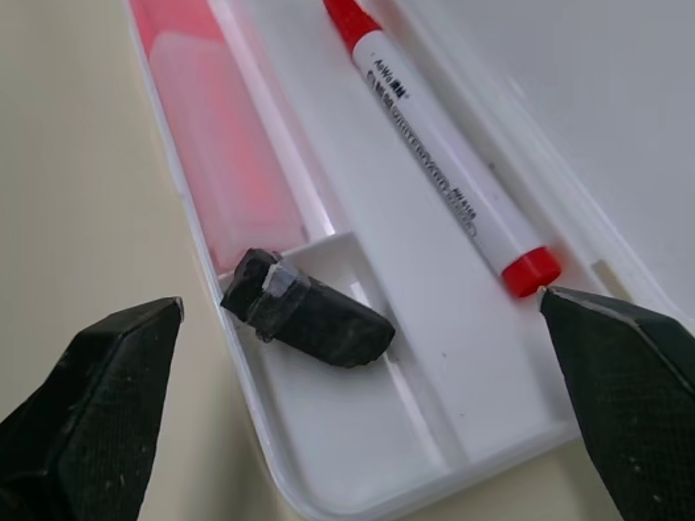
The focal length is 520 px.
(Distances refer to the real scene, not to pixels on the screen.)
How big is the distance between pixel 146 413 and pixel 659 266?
0.121m

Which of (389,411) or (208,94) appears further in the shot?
(208,94)

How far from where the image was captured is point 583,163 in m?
0.144

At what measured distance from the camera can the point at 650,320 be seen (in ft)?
0.251

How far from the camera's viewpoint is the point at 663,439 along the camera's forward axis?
7.0 centimetres

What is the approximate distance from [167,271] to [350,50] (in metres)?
0.097

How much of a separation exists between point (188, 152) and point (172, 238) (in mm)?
26

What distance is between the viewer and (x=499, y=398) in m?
0.130

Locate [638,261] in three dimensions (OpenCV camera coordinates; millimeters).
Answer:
(72, 0, 133)

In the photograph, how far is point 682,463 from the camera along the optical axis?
0.067 meters

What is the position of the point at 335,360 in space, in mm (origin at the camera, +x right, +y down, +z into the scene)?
(-3, 25, 129)

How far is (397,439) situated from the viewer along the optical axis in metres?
0.125

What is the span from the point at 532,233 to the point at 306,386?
0.071 meters

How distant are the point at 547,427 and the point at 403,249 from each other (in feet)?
0.189

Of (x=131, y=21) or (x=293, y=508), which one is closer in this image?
(x=293, y=508)

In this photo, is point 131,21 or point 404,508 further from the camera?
point 131,21

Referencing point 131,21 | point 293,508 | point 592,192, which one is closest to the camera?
point 293,508

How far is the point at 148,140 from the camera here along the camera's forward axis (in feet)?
0.546

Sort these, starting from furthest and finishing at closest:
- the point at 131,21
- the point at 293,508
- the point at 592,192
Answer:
the point at 131,21
the point at 592,192
the point at 293,508

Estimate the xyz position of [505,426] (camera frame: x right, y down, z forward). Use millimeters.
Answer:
(37, 40, 127)

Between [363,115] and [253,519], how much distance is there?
0.121 meters

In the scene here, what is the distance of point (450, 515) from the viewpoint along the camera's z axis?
116 millimetres

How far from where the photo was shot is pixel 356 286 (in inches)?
5.61
